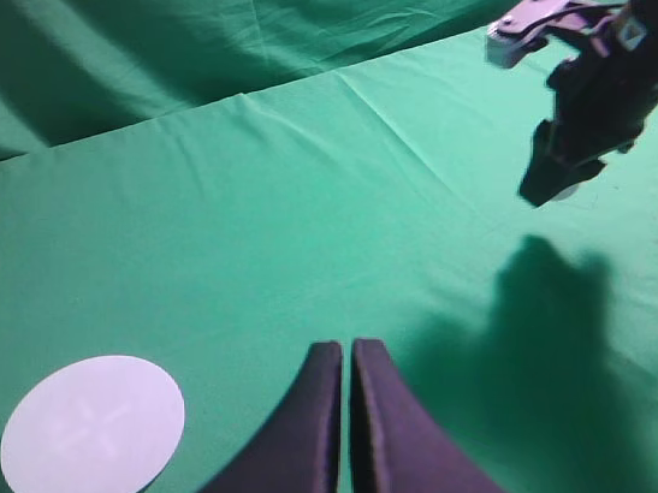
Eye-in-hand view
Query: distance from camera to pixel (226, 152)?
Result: 66.0 centimetres
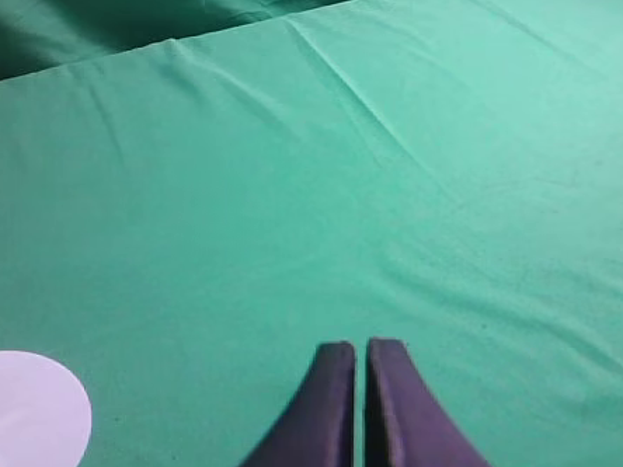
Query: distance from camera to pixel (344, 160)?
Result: 58.4 centimetres
